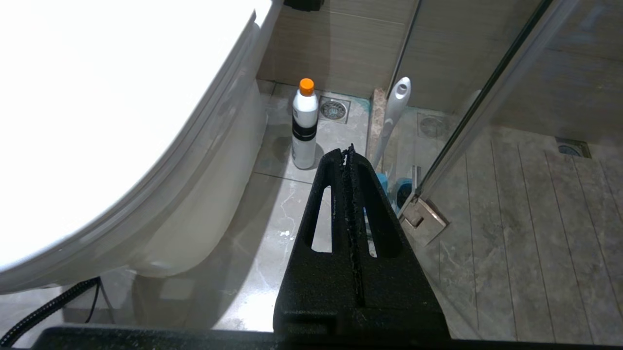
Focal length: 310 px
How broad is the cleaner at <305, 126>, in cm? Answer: About 5.8 cm.
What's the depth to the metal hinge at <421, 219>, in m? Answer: About 0.476 m.
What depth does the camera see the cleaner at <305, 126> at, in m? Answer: About 0.709 m.
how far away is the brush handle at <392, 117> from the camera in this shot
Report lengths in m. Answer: About 0.462 m.
